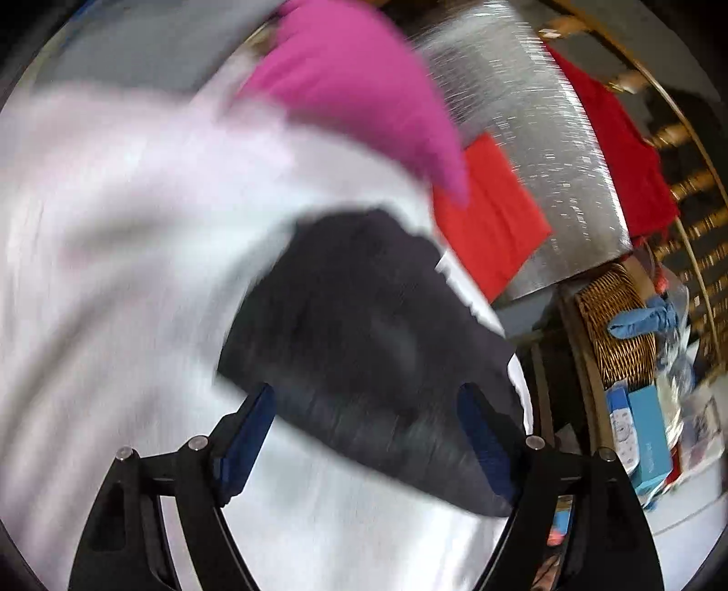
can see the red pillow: true
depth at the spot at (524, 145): 62.8cm
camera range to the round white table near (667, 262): not in this picture
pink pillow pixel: (365, 90)
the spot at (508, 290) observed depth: 97.6cm
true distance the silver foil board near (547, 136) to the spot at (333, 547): 100.0cm
